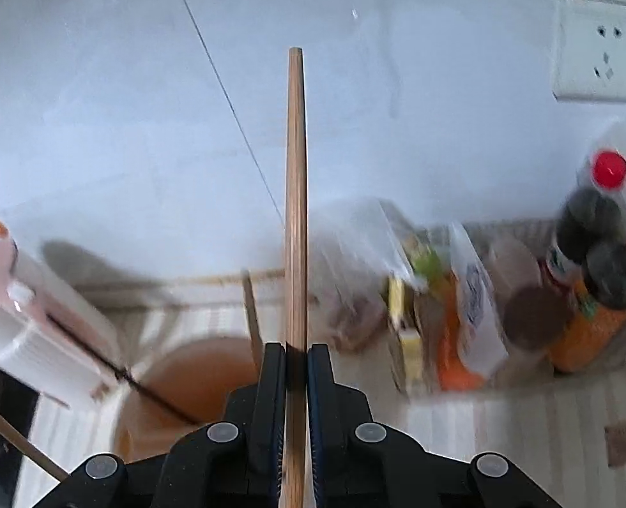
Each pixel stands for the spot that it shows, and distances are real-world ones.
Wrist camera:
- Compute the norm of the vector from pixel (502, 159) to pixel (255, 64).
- 225 mm
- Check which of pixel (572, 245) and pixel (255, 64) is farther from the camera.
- pixel (572, 245)
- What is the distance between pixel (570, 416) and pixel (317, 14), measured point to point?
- 447 mm
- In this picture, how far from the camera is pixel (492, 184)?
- 339 mm
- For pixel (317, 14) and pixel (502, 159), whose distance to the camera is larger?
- pixel (502, 159)
